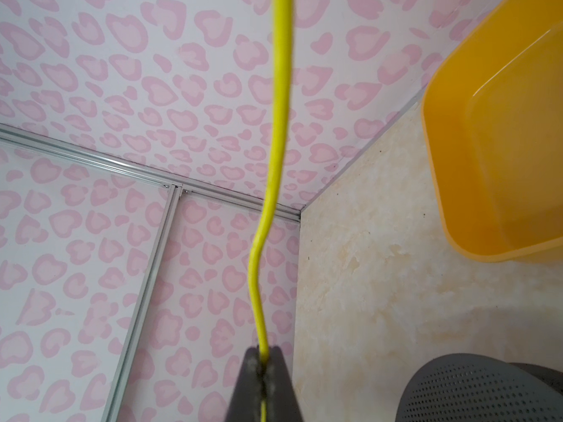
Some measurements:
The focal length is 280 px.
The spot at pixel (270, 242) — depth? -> 90.7 cm
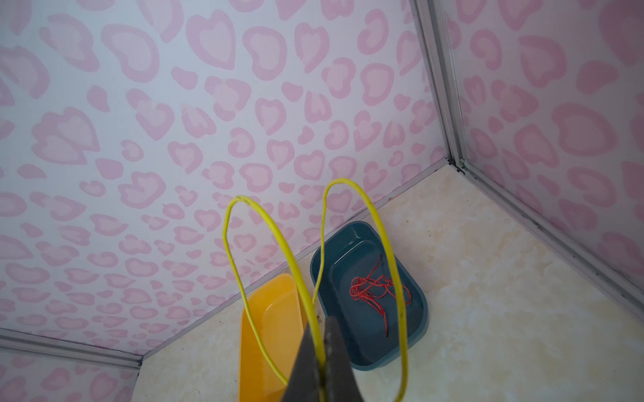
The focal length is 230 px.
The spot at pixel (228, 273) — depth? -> 65.2 cm
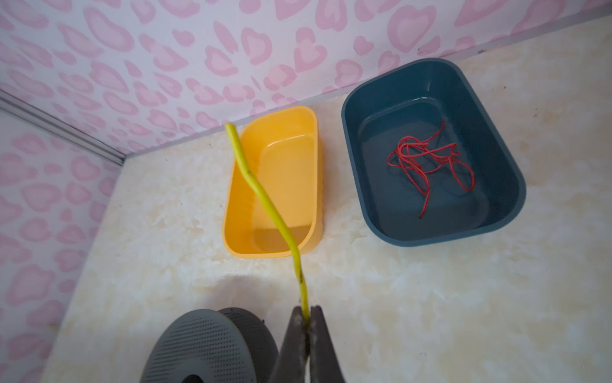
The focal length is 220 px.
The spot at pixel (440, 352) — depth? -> 24.9 cm
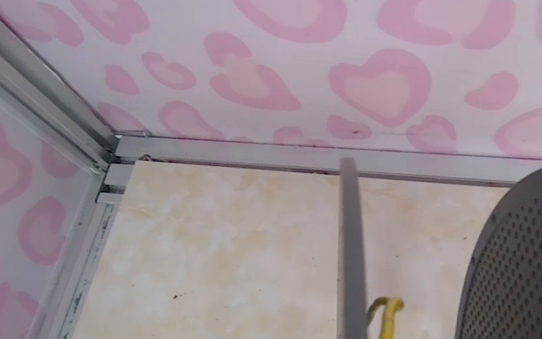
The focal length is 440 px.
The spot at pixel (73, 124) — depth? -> 44.0 cm
